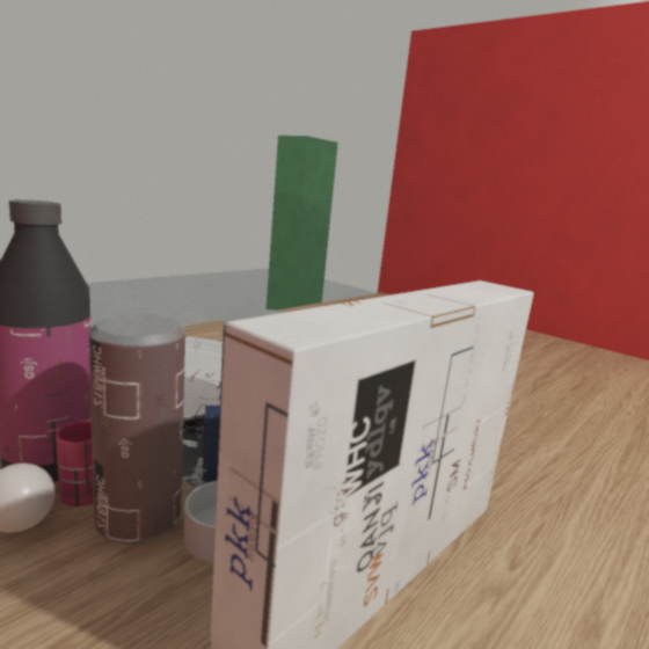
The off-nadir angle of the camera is 74°.
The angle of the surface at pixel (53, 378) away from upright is 0°.
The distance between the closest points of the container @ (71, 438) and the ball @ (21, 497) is 0.3 inches.
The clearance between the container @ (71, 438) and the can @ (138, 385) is 0.4 inches.
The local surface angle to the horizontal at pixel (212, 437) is 90°.
